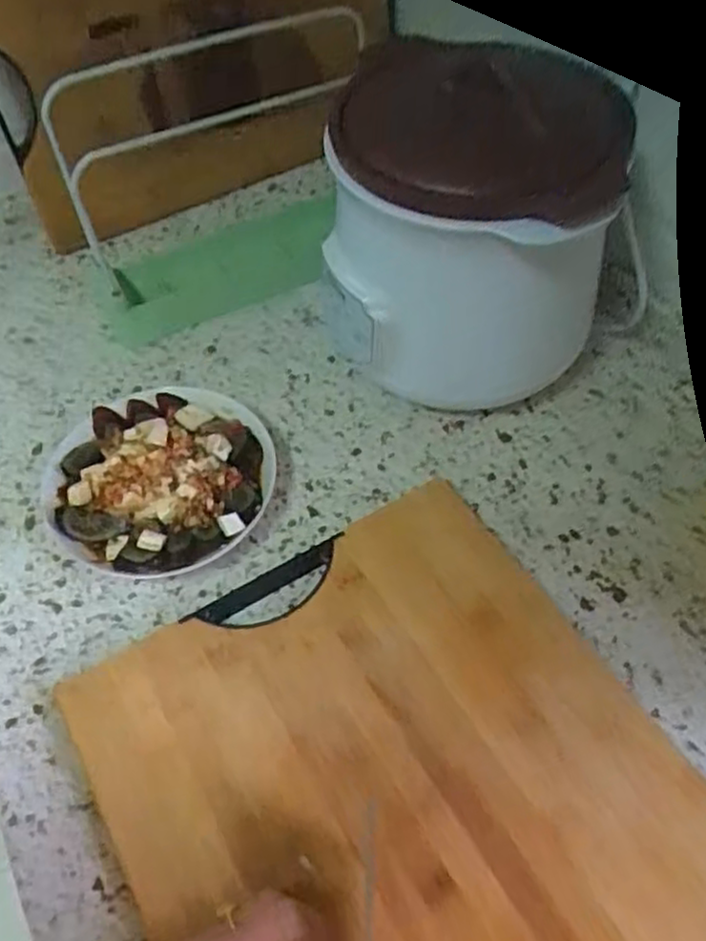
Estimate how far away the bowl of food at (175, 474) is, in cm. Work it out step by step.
Endpoints: (41, 483), (275, 483)
True size ≈ 17.4 cm
Size in pixels = 275 - 41 = 234 px
Focal length ≈ 750 px
Depth = focal length * true size / size in pixels = 750 * 17.4 / 234 = 55.8 cm
